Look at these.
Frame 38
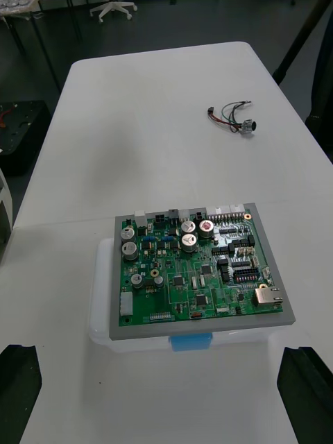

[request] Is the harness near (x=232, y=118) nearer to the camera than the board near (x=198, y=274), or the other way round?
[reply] the board
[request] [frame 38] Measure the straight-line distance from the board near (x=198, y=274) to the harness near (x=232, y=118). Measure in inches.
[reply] 23.0 inches
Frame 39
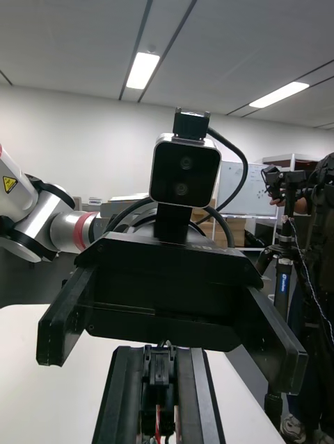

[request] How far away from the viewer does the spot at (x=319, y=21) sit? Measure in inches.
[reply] 103.9 inches
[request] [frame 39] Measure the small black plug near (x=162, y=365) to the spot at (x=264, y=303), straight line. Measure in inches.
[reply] 3.2 inches
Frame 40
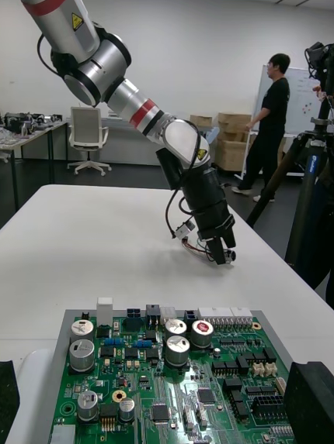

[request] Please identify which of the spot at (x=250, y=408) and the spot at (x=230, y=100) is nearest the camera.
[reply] the spot at (x=250, y=408)
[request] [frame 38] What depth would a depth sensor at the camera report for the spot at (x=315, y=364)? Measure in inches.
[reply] 3.5 inches
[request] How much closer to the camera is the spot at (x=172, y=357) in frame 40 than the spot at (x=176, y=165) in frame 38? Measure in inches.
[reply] 16.7 inches
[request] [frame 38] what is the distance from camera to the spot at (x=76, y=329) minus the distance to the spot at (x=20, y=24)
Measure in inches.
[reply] -137.9 inches
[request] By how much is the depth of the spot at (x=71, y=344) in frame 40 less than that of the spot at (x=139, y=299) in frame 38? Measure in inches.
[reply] 3.2 inches
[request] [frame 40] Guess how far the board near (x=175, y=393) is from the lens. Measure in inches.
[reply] 8.2 inches
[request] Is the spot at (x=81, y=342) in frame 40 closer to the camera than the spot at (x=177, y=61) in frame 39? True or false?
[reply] true
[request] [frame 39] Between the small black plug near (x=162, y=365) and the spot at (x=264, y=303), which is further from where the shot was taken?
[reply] the spot at (x=264, y=303)
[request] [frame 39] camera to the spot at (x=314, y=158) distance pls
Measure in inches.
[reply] 210.2 inches
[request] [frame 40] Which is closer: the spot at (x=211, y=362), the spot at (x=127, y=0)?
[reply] the spot at (x=211, y=362)
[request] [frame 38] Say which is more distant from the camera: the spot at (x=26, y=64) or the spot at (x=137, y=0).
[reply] the spot at (x=137, y=0)
